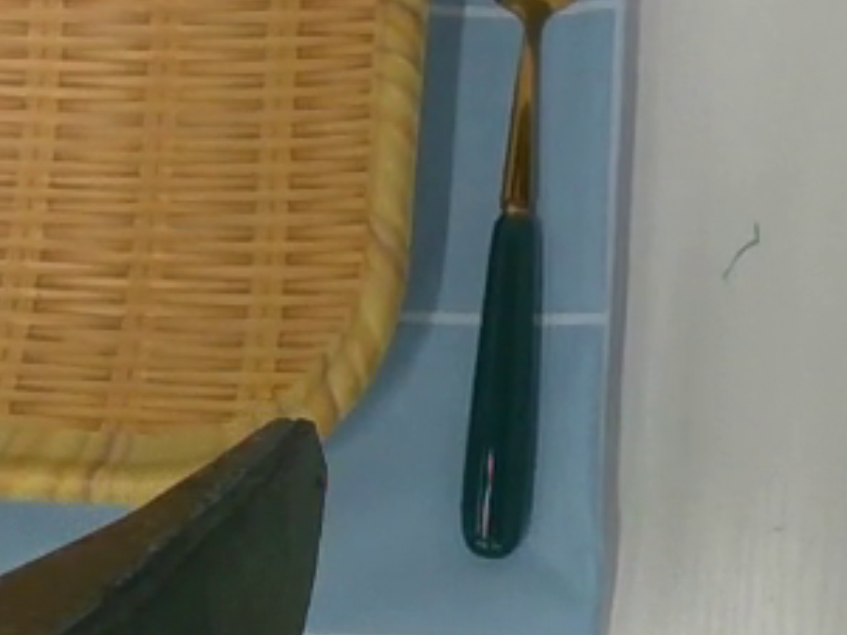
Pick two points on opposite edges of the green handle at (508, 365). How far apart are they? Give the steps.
Real size ≈ 8.6 cm
Edge pixels: (492, 557), (521, 211)
Size in the image = √((521 - 492)² + (557 - 211)²) = 347 px
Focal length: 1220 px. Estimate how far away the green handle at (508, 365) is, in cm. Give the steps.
Depth = focal length × real size / size in the image = 1220 × 8.6 / 347 = 30.2 cm
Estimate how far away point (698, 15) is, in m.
0.327
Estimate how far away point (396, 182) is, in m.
0.294
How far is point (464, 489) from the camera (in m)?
0.303
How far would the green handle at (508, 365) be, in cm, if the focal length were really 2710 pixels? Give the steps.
Depth = focal length × real size / size in the image = 2710 × 8.6 / 347 = 67.2 cm
